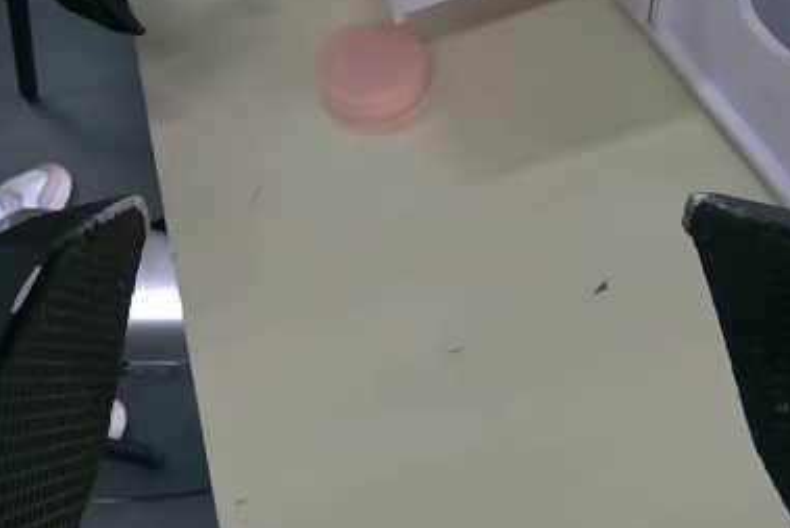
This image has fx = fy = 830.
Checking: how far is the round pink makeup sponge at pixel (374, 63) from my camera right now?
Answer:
approximately 38.9 cm
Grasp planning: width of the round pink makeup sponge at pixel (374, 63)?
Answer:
approximately 5.1 cm
